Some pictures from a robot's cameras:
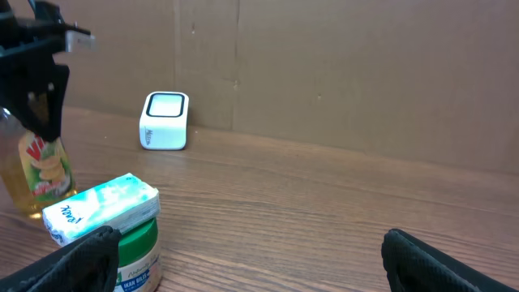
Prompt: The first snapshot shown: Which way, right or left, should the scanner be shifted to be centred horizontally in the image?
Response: Right

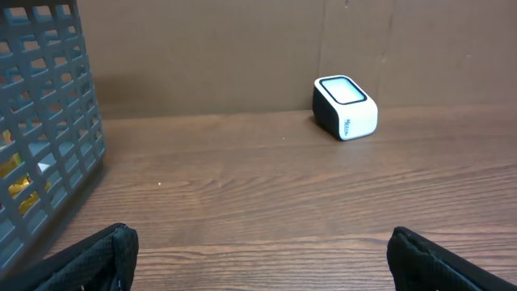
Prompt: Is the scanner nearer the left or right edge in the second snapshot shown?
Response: Right

